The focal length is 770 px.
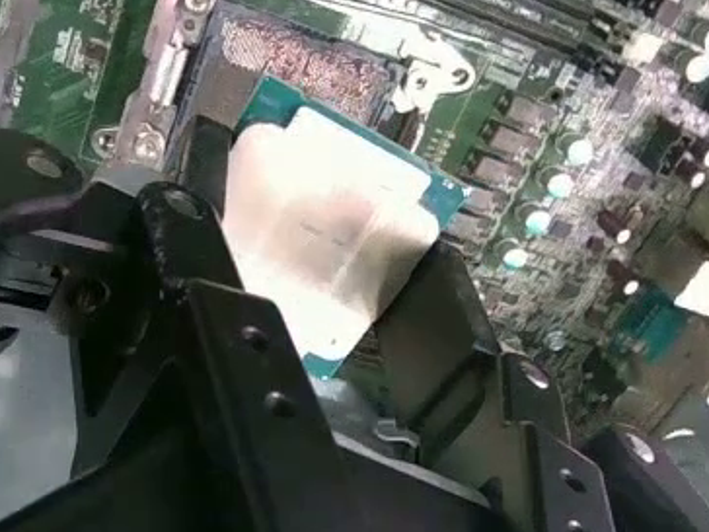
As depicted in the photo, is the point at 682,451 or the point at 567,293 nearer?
the point at 682,451

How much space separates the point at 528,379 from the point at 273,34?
0.140 m

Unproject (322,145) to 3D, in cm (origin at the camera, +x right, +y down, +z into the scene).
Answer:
(-0.6, -2.1, 13.6)

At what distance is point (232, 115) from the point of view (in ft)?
0.762

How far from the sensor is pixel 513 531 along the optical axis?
0.089m

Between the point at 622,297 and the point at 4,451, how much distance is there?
21.8cm

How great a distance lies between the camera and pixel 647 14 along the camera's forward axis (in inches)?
8.80

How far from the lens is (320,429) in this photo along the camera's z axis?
79 millimetres

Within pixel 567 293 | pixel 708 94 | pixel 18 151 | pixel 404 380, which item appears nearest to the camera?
pixel 18 151

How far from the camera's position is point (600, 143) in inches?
10.28

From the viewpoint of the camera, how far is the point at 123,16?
8.46 inches

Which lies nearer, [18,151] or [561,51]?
[18,151]

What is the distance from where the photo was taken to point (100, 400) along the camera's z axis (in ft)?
0.327

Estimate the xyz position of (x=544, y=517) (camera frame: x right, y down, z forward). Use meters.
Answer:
(0.021, 0.028, 0.088)

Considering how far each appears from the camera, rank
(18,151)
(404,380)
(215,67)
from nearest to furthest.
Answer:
(18,151) → (404,380) → (215,67)

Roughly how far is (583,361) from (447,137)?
0.114 m

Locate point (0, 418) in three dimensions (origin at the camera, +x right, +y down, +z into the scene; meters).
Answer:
(-0.101, 0.043, 0.210)

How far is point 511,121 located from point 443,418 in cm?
14.5

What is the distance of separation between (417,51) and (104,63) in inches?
3.69

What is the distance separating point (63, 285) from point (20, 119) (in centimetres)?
14.6

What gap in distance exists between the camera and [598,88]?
25.1cm

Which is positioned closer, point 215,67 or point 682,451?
point 215,67

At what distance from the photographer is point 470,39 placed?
0.235 meters
